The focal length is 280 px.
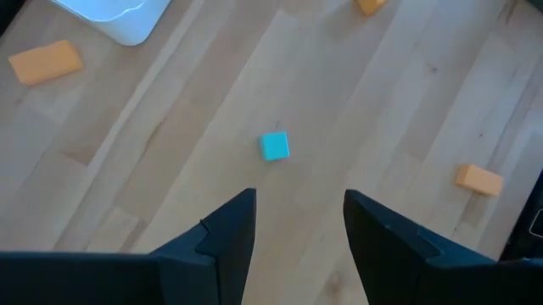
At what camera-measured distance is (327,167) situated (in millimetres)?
370

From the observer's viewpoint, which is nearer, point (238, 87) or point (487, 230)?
point (238, 87)

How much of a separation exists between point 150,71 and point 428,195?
411mm

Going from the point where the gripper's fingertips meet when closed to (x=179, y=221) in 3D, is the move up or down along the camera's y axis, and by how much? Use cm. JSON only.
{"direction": "down", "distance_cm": 6.2}

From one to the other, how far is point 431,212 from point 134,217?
15.84 inches

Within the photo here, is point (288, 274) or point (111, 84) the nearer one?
point (111, 84)

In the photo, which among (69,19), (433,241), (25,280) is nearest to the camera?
(25,280)

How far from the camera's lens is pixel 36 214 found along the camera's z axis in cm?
30.9

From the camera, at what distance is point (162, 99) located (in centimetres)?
33.4

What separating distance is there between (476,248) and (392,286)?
0.45 meters

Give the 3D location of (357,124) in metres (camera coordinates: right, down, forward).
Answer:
(0.115, -0.042, 0.377)

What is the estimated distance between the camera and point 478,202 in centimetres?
41.2

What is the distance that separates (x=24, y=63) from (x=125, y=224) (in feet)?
0.68

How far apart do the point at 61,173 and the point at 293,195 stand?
0.911 ft

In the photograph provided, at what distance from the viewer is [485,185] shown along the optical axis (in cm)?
39.8

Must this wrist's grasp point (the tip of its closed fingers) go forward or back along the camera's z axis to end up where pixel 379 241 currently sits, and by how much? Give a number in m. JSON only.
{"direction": "back", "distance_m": 0.035}

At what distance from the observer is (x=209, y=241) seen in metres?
0.07

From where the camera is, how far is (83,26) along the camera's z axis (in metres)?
0.32

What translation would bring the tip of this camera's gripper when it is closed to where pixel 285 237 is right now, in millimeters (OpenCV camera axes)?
(5, 88, 249)

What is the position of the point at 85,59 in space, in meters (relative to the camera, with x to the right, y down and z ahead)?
(-0.222, -0.113, 0.319)

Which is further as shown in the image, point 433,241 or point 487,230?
point 487,230

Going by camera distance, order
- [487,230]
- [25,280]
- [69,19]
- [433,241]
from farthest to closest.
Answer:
1. [487,230]
2. [69,19]
3. [433,241]
4. [25,280]

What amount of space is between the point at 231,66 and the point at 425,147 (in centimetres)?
29.6

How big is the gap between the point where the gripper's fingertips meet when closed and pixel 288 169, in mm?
251

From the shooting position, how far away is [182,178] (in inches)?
13.28

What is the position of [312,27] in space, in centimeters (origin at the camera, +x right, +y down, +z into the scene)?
(5.2, -17.2, 36.8)

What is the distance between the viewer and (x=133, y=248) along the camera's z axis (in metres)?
0.33
